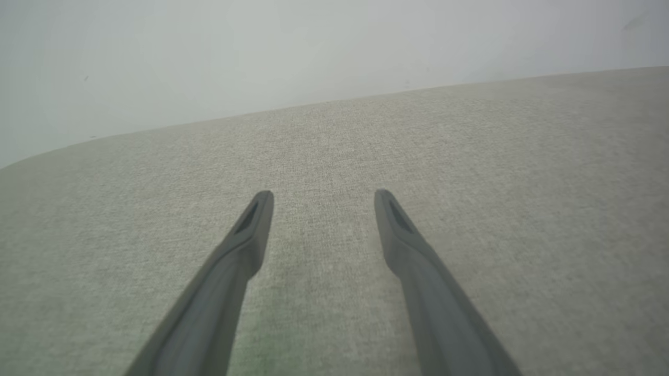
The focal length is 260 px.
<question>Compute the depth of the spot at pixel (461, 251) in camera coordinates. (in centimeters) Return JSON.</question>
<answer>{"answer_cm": 11.9}</answer>
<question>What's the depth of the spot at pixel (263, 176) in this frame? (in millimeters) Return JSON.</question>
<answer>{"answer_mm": 183}</answer>
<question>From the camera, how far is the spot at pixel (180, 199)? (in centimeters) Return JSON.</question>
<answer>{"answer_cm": 17.3}</answer>
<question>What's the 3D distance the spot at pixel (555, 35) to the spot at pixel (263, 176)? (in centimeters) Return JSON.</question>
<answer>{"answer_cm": 62.4}</answer>
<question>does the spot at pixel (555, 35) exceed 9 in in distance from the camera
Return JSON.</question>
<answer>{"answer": true}</answer>
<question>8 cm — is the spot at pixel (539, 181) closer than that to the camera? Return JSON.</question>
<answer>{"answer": false}</answer>
